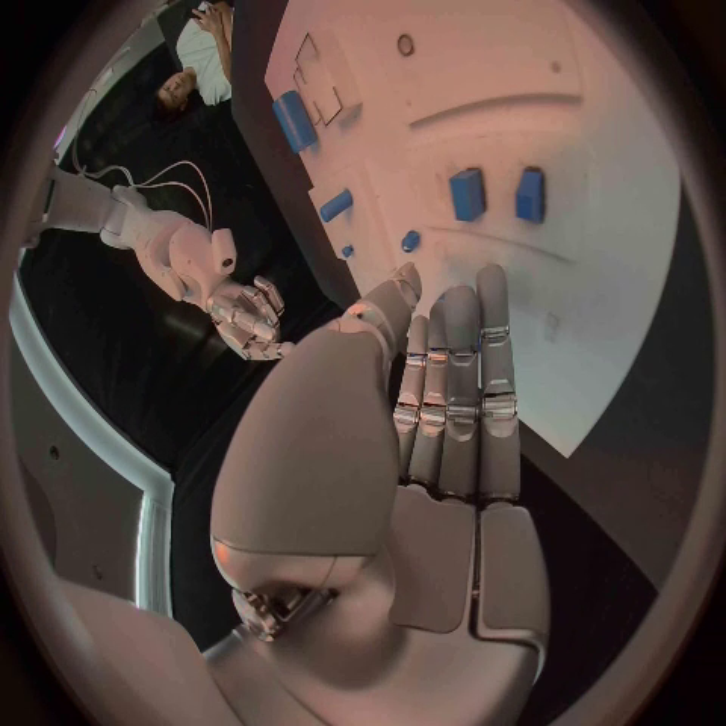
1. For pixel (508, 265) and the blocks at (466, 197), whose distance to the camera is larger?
The more distant is pixel (508, 265).
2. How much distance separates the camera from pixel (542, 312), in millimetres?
Depth: 112 millimetres.
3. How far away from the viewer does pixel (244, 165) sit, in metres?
0.684 metres from the camera.
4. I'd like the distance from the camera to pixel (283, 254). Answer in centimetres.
Somewhere near 93.1 centimetres.
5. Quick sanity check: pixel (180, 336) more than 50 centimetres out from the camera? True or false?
True
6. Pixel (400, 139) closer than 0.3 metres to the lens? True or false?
True
